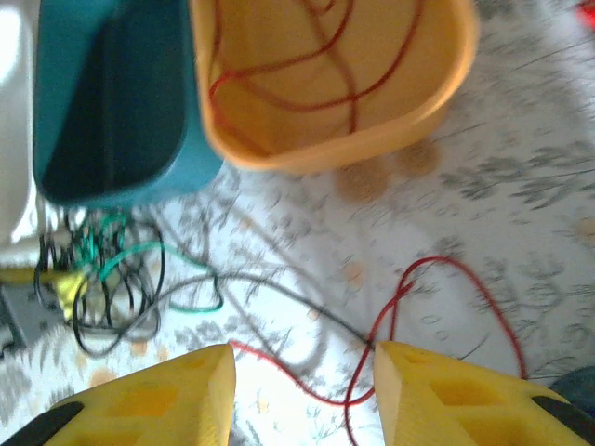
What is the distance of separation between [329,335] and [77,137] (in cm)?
28.1

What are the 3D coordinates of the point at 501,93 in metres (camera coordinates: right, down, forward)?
(0.128, -0.082, 0.228)

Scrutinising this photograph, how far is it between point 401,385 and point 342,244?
0.18m

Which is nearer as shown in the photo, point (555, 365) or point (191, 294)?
point (555, 365)

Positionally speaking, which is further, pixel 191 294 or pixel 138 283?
pixel 138 283

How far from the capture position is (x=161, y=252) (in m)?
0.32

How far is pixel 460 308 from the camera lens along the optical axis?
22.1 cm

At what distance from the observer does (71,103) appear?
0.33m

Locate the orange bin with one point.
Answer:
(437, 84)

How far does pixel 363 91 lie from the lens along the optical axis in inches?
10.26

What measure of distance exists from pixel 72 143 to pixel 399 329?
31.2 cm

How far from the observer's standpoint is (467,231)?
225 millimetres

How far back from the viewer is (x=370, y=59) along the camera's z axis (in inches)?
10.31

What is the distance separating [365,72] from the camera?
26.2 cm

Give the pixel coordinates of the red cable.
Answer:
(471, 274)

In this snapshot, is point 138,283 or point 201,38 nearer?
point 201,38

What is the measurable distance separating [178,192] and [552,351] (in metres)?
0.28

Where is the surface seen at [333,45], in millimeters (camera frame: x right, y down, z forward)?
(25, -136, 275)

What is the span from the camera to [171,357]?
0.30 metres
